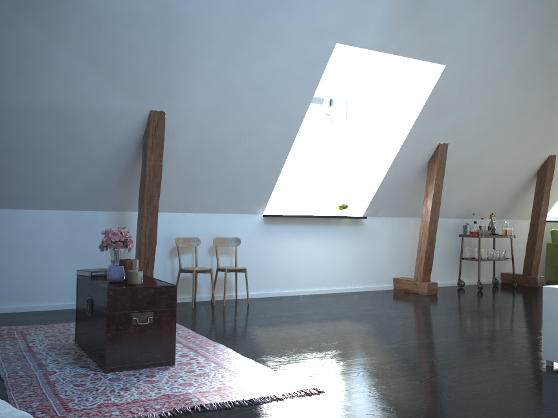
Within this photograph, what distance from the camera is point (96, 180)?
214 inches

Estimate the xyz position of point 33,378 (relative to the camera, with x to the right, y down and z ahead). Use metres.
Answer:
(-1.36, 0.94, 3.18)

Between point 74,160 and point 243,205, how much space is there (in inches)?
76.1

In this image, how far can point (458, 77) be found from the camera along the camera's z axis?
6.33 metres

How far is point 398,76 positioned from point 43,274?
439 centimetres

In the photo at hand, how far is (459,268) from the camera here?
26.0 ft

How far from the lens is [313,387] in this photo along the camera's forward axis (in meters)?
3.13

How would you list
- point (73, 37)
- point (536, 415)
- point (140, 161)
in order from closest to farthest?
point (536, 415)
point (73, 37)
point (140, 161)

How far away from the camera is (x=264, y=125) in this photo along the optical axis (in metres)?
5.77

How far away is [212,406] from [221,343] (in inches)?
56.0

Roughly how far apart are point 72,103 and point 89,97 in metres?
0.15

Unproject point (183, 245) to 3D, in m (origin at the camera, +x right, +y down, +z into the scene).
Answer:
(-1.00, 0.38, 6.01)

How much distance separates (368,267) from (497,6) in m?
3.40

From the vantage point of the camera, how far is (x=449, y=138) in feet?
22.9

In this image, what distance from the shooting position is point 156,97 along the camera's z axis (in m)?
5.10

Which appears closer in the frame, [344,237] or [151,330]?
[151,330]

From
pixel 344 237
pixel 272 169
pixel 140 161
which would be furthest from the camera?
pixel 344 237

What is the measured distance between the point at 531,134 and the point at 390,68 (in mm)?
2507

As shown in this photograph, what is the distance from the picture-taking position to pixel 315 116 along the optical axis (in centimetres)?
1289

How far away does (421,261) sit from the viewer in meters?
7.17

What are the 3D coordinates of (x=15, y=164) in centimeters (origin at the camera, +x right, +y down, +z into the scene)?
(-231, -39, 501)
